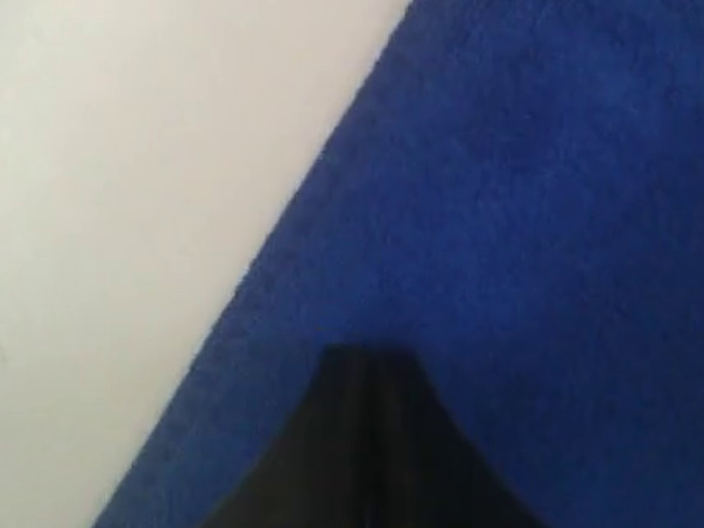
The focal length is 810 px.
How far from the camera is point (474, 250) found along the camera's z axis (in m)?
0.116

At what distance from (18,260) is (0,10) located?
38mm

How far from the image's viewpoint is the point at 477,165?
11.3 centimetres

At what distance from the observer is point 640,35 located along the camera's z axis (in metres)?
0.108

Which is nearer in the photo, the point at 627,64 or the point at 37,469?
the point at 627,64

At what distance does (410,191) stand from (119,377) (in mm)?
55

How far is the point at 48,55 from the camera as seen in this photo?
12.2cm

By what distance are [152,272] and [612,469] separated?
0.075 meters

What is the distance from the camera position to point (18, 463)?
5.31 inches

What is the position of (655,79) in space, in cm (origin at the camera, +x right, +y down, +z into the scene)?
(4.1, -2.5, 10.9)

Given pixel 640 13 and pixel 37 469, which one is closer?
pixel 640 13

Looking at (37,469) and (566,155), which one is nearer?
(566,155)

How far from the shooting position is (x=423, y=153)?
11.4 centimetres

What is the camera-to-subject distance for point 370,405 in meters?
0.100

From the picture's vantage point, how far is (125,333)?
128 mm

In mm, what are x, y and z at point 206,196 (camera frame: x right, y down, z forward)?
(-22, -10, 123)

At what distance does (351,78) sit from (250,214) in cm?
2.5

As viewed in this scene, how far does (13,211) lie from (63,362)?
25mm

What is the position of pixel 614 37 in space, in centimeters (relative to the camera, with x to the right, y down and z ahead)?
(3.6, -3.1, 10.8)

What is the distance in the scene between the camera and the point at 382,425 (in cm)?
9.7
